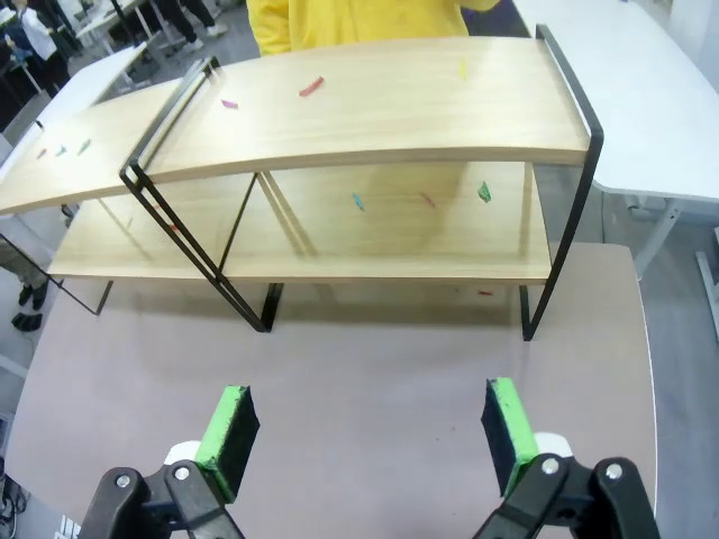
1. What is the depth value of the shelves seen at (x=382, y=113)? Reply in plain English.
The shelves seen at (x=382, y=113) is at a depth of 32.0 centimetres.
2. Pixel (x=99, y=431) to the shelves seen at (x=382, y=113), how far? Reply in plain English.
The distance separating pixel (x=99, y=431) and the shelves seen at (x=382, y=113) is roughly 68.5 centimetres.
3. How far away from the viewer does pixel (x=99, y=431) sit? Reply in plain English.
From the lens, pixel (x=99, y=431) is about 58.3 centimetres away.
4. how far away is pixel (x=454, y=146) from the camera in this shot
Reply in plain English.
Pixel (x=454, y=146) has a depth from the camera of 28.5 centimetres.
